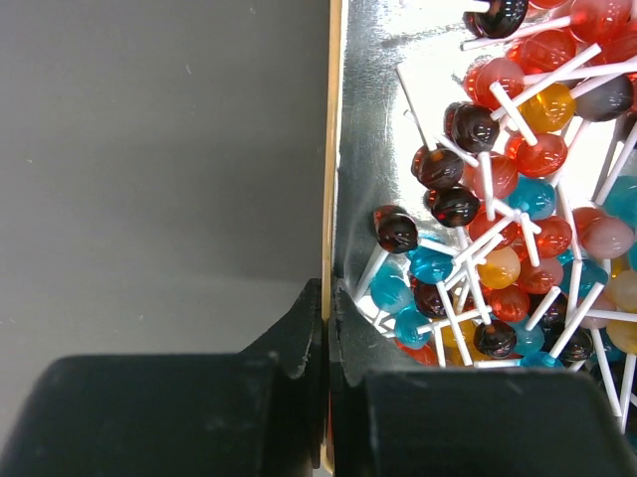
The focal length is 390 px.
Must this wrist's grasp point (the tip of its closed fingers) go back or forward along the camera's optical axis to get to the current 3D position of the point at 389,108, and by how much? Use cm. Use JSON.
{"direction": "back", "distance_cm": 2.5}

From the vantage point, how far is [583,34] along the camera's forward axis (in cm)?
10.5

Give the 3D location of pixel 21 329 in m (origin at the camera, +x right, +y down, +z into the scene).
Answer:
(-0.141, 0.042, 0.180)

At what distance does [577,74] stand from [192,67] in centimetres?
11.5

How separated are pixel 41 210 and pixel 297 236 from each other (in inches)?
4.10

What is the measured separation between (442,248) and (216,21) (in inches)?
4.15

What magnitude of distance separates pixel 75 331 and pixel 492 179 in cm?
18.7

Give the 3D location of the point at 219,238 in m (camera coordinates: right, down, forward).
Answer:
(-0.041, 0.000, 0.153)

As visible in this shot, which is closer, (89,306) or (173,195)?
(173,195)

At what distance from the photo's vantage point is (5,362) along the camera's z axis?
18.9 cm

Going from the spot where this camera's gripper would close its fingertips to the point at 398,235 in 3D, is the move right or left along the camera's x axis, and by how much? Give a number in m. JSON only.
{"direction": "right", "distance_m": 0.024}

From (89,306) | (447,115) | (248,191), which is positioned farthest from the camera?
(89,306)

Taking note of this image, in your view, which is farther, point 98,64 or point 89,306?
point 89,306

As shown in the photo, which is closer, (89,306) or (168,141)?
(168,141)

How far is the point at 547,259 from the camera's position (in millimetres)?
128

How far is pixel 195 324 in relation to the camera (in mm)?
170

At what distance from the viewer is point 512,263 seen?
127mm

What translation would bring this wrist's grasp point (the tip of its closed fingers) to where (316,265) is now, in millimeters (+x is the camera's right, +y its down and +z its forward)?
(-4, -9, 5)

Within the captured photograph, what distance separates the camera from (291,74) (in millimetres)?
127

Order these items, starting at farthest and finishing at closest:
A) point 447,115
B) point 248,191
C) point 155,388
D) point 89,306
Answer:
1. point 89,306
2. point 248,191
3. point 447,115
4. point 155,388

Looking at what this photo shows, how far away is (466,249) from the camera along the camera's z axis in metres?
0.128

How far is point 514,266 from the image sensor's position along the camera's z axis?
12.7cm

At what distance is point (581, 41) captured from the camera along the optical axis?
105 millimetres

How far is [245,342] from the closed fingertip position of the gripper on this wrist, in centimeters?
5.0

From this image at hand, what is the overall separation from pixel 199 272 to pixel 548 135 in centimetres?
13.4

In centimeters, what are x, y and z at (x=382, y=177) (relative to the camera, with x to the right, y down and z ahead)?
(2.0, -2.1, 13.4)
